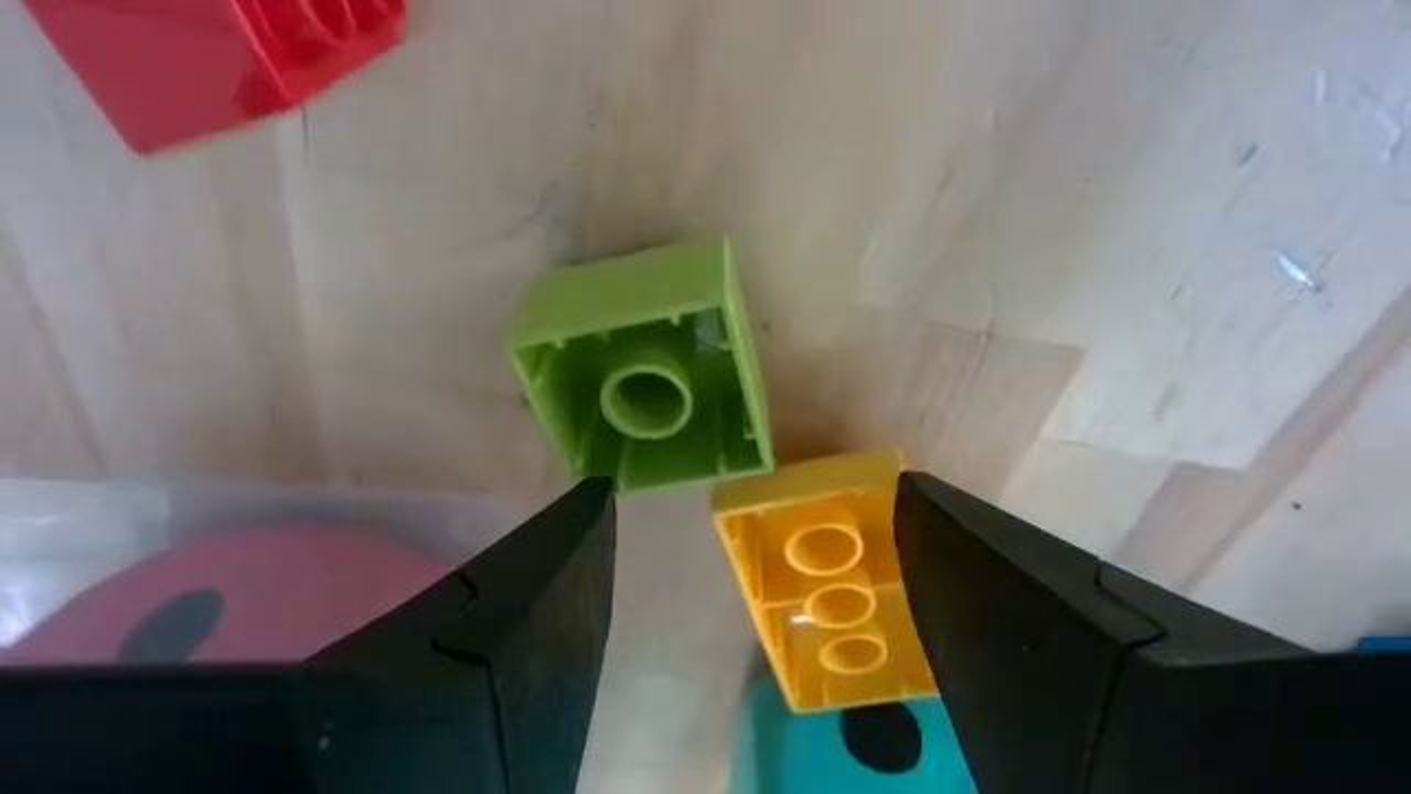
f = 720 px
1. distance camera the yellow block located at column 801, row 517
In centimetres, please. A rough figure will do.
12 cm
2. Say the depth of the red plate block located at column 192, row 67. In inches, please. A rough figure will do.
3 in
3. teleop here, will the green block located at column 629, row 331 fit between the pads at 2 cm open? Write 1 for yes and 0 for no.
0
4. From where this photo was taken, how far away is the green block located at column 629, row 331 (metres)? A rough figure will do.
0.11 m
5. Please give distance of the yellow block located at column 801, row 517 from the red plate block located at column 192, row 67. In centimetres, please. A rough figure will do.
10 cm
